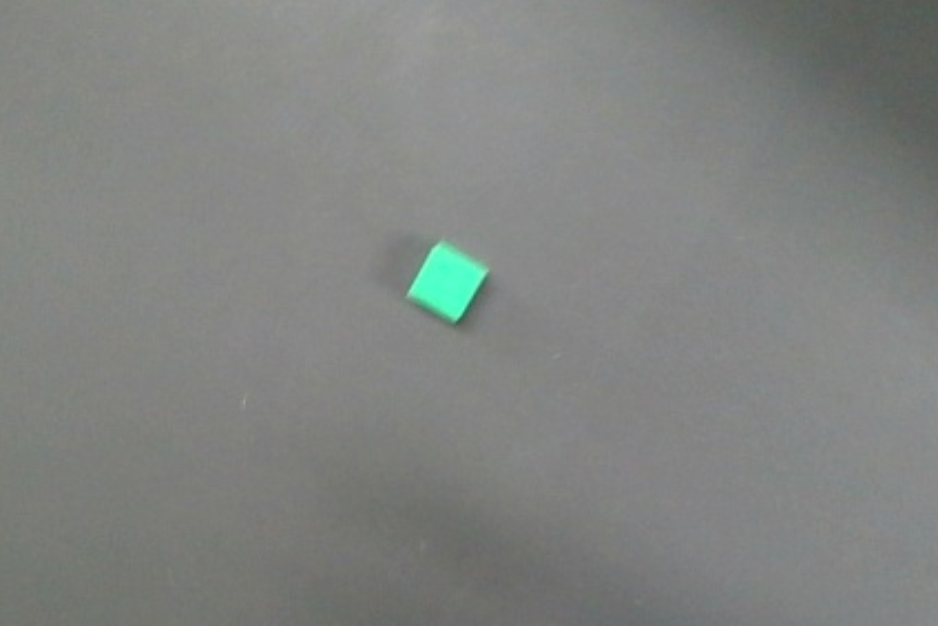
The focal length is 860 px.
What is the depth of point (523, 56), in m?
0.53
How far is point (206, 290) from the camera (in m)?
0.57
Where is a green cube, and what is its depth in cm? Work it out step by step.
Position in the image: (445, 288)
Edges: (432, 310), (463, 254)
Size in pixels = √((463 − 432)² + (310 − 254)²) = 64 px
Actual size ≈ 4.1 cm
Depth = focal length × actual size ÷ size in pixels = 860 × 4.1 ÷ 64 = 55.1 cm
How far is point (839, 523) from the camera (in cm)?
59.0
